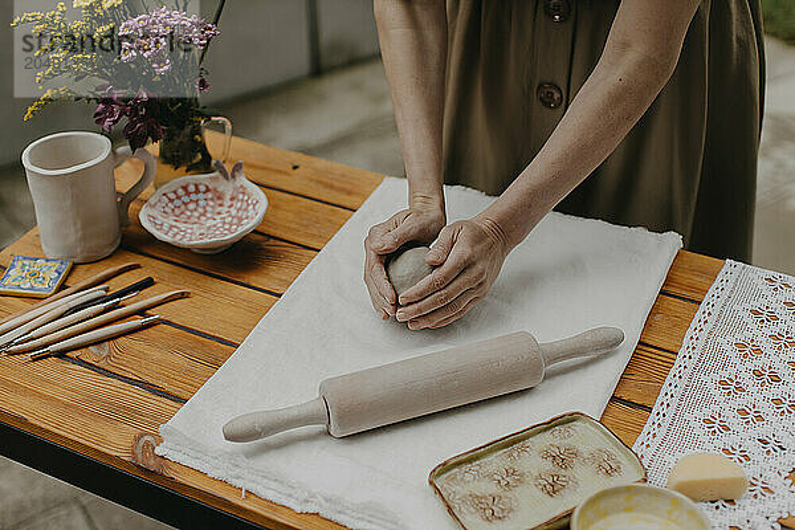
The image puts the patterned ceramic dish located at [206, 210] at a depth of 1.37 m.
The image puts the spot at [109, 68] at a depth of 1.31 m.
The image puts the spot at [168, 425] at a depth of 1.10 m.
The image puts the ball of clay located at [408, 268] at a depth of 1.21 m.
The image puts the ceramic mug located at [81, 194] at a depth of 1.29 m.
The image puts the wooden rolling pin located at [427, 383] at a depth of 1.11 m.
The ball of clay located at [408, 268] lies at a distance from the wooden rolling pin located at [427, 383] of about 0.14 m.
Measured in 3D, the distance from the spot at [109, 68] to the patterned ceramic dish located at [206, 210] is 0.18 m.
